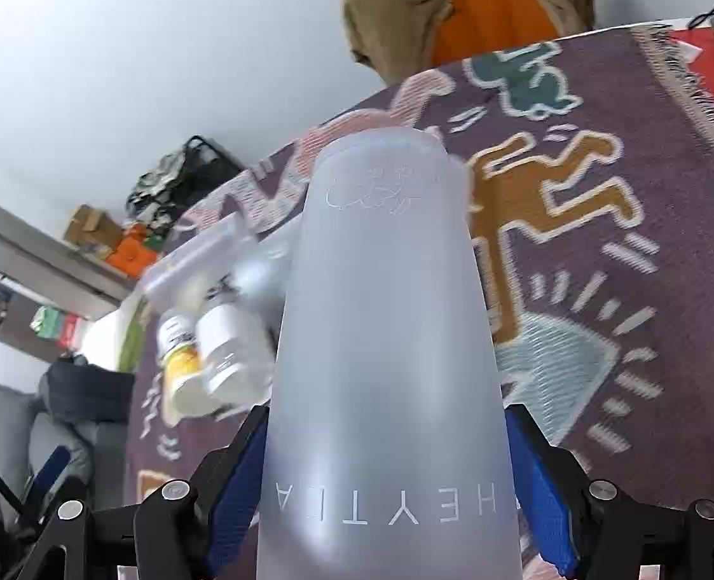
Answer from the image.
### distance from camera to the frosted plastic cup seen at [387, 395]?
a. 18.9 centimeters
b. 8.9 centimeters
b

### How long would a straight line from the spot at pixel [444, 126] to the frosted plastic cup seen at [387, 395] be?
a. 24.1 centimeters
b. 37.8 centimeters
b

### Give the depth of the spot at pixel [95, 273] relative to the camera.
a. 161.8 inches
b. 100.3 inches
b

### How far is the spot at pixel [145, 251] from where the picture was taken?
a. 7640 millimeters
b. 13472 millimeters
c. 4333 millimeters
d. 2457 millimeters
d

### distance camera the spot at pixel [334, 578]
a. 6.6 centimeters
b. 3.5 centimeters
a

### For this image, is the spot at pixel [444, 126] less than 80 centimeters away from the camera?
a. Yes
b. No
a

